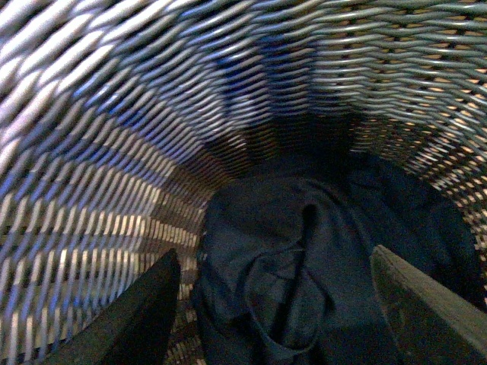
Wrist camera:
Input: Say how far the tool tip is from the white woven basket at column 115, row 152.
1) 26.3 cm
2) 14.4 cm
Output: 2)
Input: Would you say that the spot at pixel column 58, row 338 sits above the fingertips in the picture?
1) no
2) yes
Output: 1)
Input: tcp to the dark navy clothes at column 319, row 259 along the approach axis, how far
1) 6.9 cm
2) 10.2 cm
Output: 2)
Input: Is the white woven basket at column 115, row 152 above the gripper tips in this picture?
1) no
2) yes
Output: 2)
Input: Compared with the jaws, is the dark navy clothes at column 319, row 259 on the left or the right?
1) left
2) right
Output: 2)
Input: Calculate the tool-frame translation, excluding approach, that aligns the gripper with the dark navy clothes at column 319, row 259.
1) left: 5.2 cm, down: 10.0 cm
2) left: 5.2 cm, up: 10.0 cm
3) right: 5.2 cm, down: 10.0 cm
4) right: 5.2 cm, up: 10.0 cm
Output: 3)
